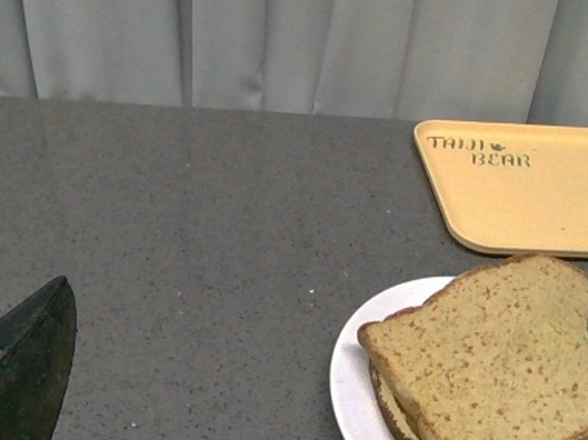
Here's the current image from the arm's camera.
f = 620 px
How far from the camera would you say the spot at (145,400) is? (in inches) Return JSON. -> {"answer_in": 15.3}
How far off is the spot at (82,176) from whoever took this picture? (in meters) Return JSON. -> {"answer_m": 0.596}
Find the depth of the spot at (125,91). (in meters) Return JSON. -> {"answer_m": 0.719}
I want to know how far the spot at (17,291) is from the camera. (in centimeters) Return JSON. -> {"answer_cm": 45.9}
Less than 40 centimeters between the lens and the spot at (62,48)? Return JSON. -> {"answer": false}
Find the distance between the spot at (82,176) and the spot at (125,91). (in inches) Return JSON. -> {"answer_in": 6.5}
